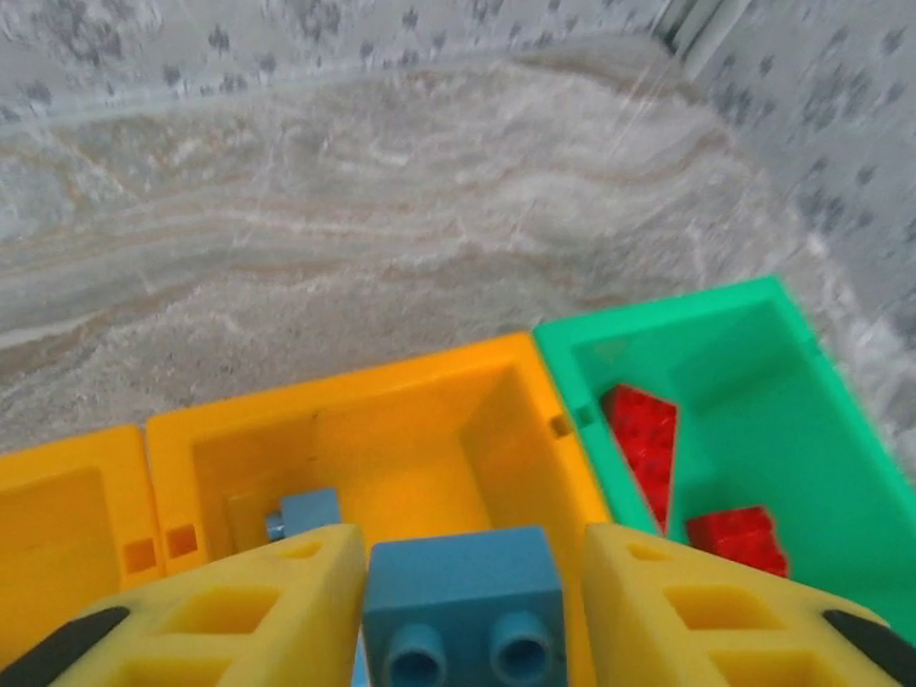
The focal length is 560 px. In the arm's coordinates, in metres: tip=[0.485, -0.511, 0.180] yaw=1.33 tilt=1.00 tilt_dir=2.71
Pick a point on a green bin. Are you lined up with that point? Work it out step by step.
Green bin: at (744, 415)
Spot straight below the gripper: (472, 555)
Error right in the image ~ 0.158 m
Error up in the image ~ 0.083 m
Image right, in the arm's axes = (cos(yaw), sin(yaw)) = (cos(1.33), sin(1.33)) = (0.238, 0.971)
Image up, in the arm's axes = (-sin(yaw), cos(yaw)) = (-0.971, 0.238)
Move = error right * image right + error up * image up = 0.158 * (0.238, 0.971) + 0.083 * (-0.971, 0.238) = (-0.043, 0.173) m
New position = tip + move = (0.485, -0.511) + (-0.043, 0.173) = (0.442, -0.338) m
Length of the move = sqrt((-0.043)**2 + 0.173**2) = 0.178 m
Lined up (within 0.02 m)? 0.178 >= 0.02, so no
